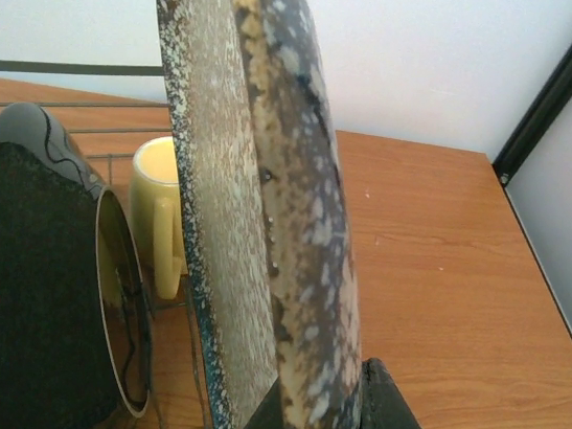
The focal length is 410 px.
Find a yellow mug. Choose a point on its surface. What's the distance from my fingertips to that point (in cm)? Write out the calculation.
Where the fingertips would meet: at (333, 374), depth ≈ 9.6 cm
Yellow mug: at (154, 184), depth ≈ 30.2 cm
Ahead = object depth - fingertip depth = 30.2 - 9.6 = 20.6 cm
Right of the fingertips ≈ -12.9 cm
Down from the fingertips ≈ -6.9 cm
Total distance = √(ahead² + right² + down²) = √(20.6² + (-12.9)² + (-6.9)²) = 25.3 cm
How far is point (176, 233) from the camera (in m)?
0.32
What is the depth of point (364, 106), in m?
0.58
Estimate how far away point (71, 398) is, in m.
0.17
